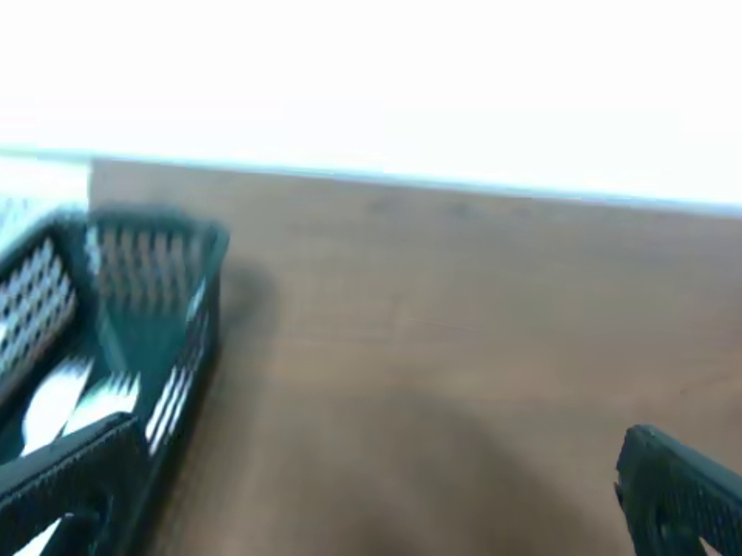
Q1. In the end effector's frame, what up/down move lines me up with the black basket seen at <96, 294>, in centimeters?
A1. Down: 9.4cm

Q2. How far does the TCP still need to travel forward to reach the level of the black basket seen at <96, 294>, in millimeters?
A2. Approximately 256mm

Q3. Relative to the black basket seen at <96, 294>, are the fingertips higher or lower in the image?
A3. Lower

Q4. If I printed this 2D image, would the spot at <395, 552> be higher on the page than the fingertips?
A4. No

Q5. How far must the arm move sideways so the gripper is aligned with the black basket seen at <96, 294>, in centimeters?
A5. Left: 21.0cm

